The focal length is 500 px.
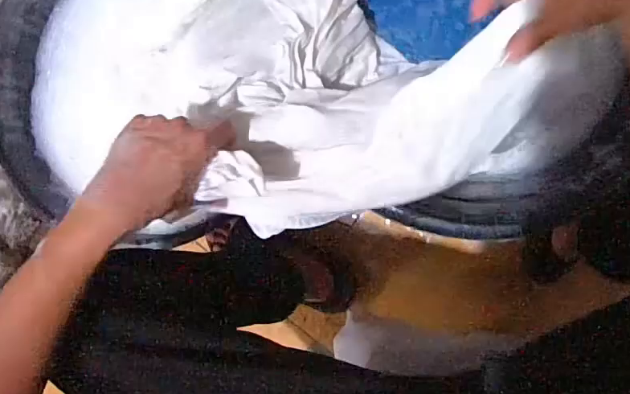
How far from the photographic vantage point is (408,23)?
1.772 ft

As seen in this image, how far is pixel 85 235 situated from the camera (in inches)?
12.84

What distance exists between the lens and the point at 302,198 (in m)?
0.45

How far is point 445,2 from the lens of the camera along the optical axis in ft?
1.85

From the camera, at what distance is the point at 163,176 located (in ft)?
1.16

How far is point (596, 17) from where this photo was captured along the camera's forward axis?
0.30 meters

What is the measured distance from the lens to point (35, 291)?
30.0 centimetres

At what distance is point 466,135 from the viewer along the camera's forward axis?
1.406 feet
